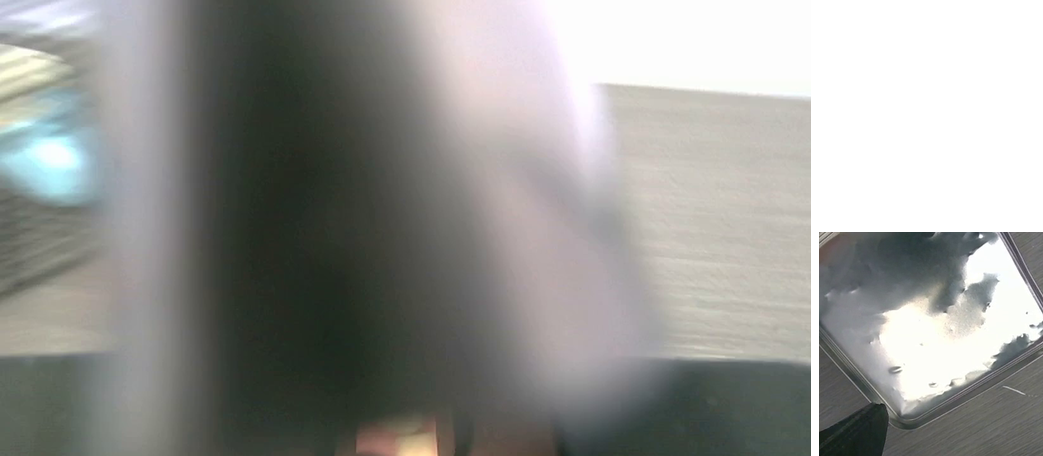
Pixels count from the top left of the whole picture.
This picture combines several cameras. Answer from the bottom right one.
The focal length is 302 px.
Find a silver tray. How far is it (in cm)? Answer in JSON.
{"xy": [917, 302], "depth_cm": 26.0}
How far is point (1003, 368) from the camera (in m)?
0.29
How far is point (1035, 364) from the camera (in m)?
0.28
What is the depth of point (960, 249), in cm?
24.5
